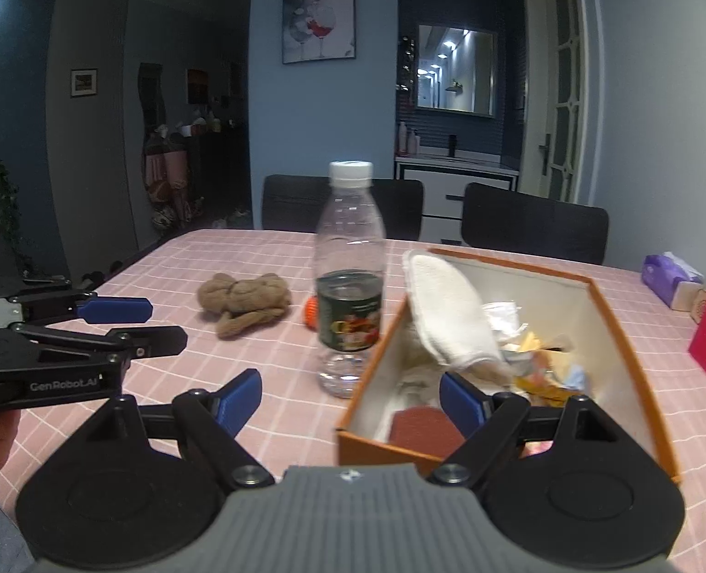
Depth estimate for point <412, 558>, please.
3.4 cm
What's the z-distance of point <457, 41> from the camera?
198.3 cm
Can you see whether point <174, 367> or point <264, 116> is farther from the camera?
point <264, 116>
Is point <545, 388> nearer the camera than point <574, 259> is? True or false?
true
How far is point <264, 116> away from point <412, 558>?
227.3 cm
How far off is point <537, 147> from whoever took this picture?
173.5 cm
